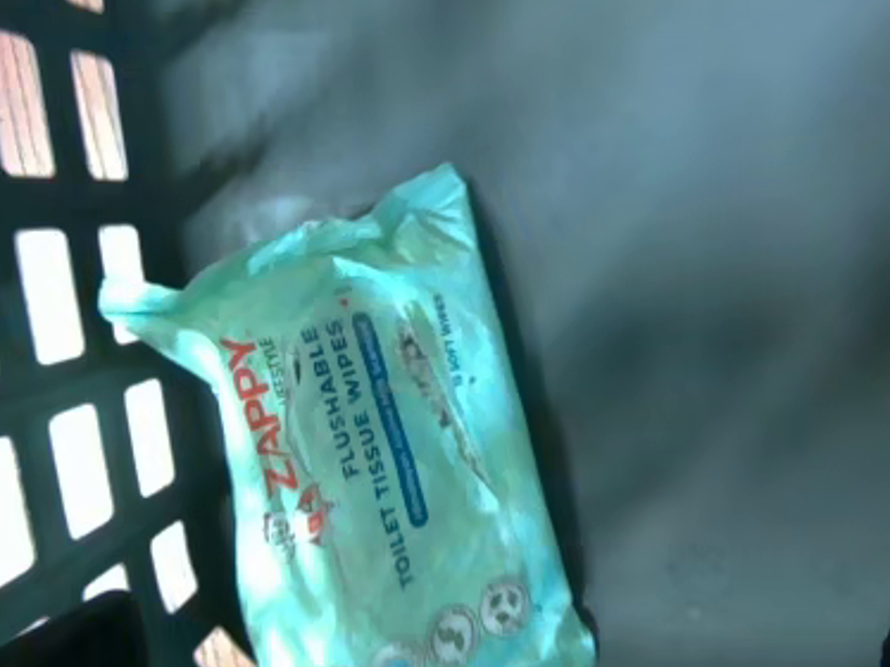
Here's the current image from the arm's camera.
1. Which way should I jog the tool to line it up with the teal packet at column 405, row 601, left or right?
Left
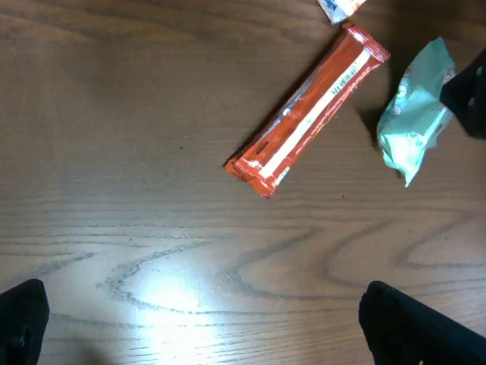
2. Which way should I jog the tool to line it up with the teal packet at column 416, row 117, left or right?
Right
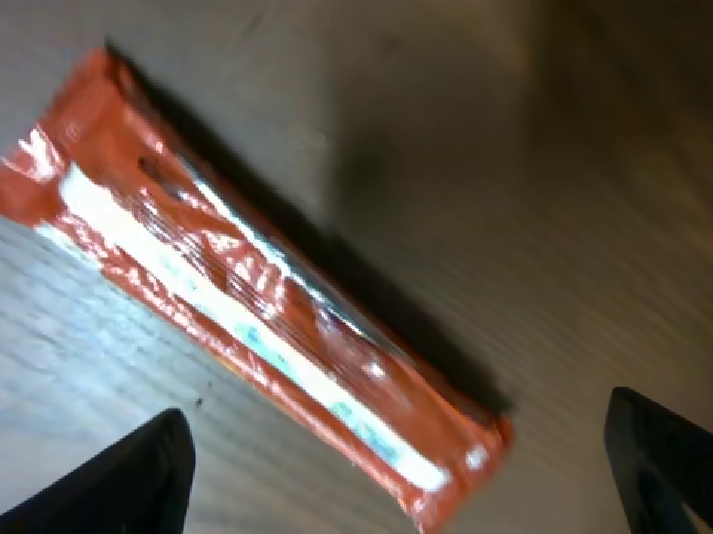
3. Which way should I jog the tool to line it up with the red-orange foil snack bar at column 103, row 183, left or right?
Left
